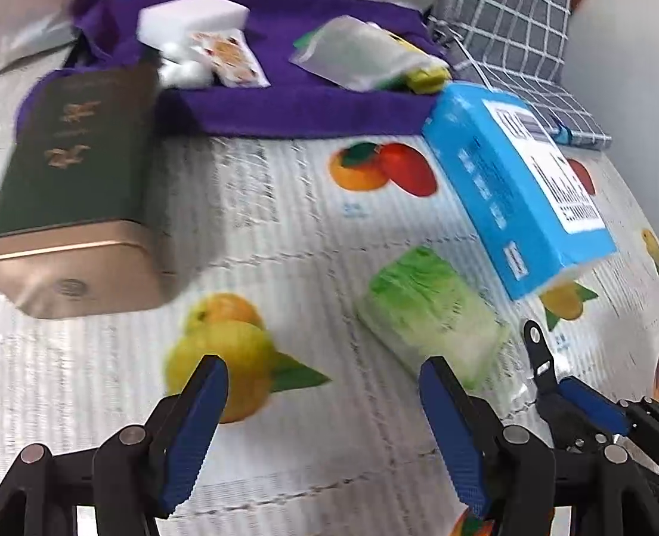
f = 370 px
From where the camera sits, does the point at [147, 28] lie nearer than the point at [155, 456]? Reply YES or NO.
NO
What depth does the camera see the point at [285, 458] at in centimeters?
14.7
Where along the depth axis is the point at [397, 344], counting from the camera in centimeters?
17.3
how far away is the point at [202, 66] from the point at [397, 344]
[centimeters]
19.9
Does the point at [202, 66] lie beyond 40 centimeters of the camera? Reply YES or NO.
NO
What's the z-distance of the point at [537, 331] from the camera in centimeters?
21.2
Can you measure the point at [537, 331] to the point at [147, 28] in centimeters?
34.7
